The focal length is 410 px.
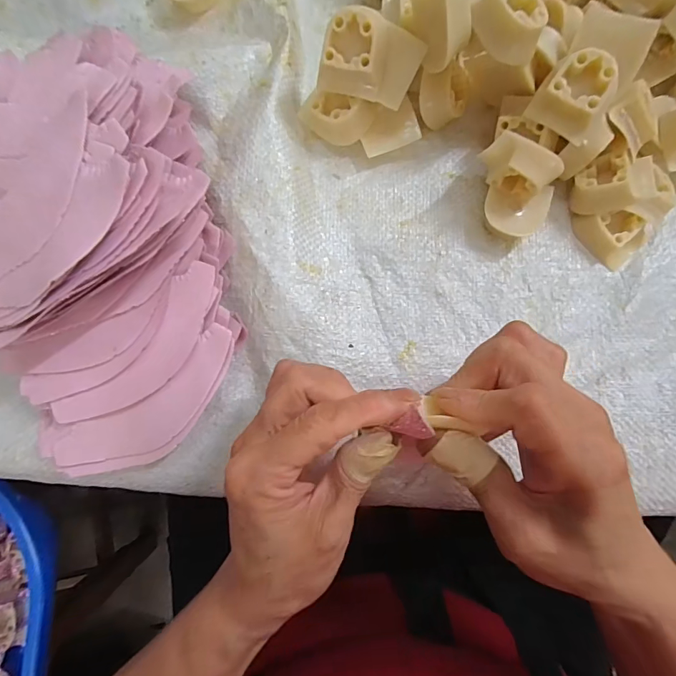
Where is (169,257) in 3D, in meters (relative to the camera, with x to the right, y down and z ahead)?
(-0.098, -0.047, 0.235)

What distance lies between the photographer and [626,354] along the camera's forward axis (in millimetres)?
266

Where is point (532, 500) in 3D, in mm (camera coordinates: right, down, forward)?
(77, 64, 165)

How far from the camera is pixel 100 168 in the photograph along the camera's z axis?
0.194 meters

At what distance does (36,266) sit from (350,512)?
0.191 m

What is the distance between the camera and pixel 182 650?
0.192 m

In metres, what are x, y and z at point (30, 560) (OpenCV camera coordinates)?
(-0.239, 0.172, 0.320)

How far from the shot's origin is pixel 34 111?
210 mm

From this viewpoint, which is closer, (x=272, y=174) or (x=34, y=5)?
(x=272, y=174)

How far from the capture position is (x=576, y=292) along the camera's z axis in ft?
0.897

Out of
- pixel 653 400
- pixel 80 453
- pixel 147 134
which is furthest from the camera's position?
pixel 653 400

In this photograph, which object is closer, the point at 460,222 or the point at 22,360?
the point at 22,360

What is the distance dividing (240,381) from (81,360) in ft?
0.292

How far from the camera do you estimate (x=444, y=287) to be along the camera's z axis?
0.271m

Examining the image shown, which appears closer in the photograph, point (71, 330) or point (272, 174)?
point (71, 330)

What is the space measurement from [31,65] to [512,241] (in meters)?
0.301

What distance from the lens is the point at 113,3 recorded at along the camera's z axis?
0.292 meters

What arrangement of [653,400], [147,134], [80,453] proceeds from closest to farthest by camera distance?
1. [147,134]
2. [80,453]
3. [653,400]

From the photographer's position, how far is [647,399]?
26.1 cm

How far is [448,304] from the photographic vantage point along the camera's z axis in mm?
270

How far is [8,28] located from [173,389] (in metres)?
0.276

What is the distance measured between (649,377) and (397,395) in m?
0.199

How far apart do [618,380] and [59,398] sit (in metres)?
0.339
